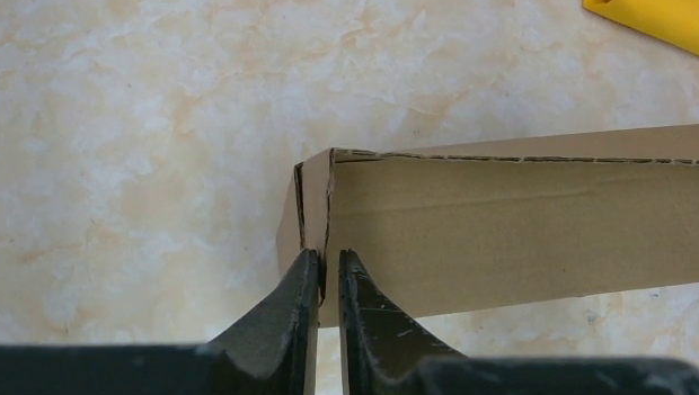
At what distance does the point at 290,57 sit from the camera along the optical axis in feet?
1.308

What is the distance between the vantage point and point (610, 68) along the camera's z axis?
435 mm

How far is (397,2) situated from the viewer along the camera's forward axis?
422 mm

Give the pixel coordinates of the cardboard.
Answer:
(542, 227)

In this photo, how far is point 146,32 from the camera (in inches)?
15.26

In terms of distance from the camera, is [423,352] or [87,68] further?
[87,68]

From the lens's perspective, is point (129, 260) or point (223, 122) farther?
point (223, 122)

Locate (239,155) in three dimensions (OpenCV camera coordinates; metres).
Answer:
(-0.086, -0.032, 0.376)

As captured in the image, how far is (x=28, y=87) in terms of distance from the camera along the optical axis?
36.6 centimetres

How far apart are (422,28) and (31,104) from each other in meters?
0.321

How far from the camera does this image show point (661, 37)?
0.434 m

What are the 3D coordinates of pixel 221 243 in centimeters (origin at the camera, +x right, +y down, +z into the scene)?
(-9.6, 3.4, 36.0)

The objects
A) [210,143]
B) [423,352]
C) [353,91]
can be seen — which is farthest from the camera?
[353,91]

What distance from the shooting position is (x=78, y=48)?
378mm

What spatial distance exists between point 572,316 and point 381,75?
0.243m

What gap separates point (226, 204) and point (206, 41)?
0.137 metres

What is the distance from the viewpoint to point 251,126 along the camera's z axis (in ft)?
1.254

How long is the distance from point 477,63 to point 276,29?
17.2 centimetres
